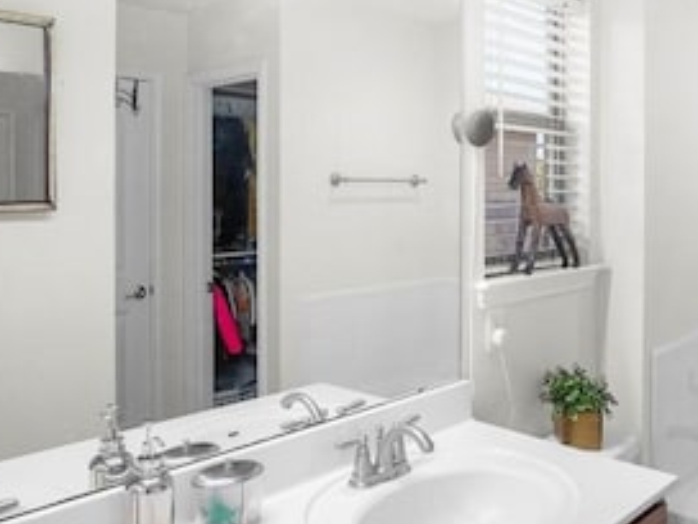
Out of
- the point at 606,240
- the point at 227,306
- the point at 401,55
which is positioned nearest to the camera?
the point at 227,306

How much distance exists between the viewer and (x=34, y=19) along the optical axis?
46.2 inches

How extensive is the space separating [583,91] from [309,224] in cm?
117

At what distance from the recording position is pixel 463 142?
1.91m

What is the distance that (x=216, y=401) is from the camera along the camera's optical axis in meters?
1.48

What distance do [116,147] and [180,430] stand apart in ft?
1.73

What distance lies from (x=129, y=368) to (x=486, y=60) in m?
1.22

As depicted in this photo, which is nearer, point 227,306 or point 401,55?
point 227,306

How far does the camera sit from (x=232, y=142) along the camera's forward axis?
146cm

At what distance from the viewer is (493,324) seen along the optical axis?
6.71ft

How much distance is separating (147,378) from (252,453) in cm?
25

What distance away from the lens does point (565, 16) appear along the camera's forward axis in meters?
2.26

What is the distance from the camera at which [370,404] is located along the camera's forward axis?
5.67ft

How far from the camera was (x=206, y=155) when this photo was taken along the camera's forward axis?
4.65ft

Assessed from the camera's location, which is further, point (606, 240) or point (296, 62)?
point (606, 240)

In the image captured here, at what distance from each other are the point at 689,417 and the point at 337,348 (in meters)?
1.61

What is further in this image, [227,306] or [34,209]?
[227,306]

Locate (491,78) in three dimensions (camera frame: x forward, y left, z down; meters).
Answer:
(1.98, -0.40, -0.51)

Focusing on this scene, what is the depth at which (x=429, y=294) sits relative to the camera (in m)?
1.88

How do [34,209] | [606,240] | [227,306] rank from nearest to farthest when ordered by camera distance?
[34,209] < [227,306] < [606,240]

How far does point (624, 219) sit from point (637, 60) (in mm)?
511

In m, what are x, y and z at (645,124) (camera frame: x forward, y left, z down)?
(2.25, -0.95, -0.44)

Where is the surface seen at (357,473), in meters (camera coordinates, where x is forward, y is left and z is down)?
(1.55, -0.03, 0.42)
